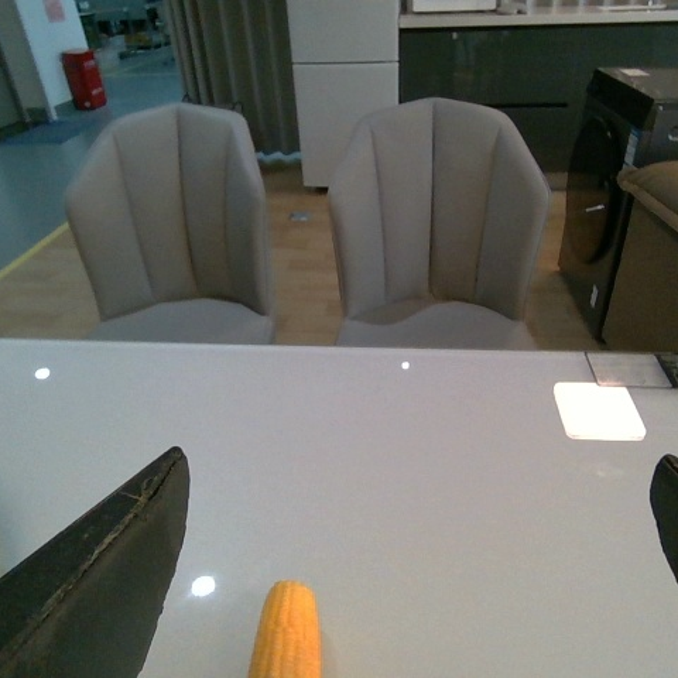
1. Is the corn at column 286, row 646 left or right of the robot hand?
left
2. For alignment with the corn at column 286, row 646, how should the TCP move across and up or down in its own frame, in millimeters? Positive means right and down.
[-66, 288]
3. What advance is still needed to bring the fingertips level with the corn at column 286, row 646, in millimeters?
144
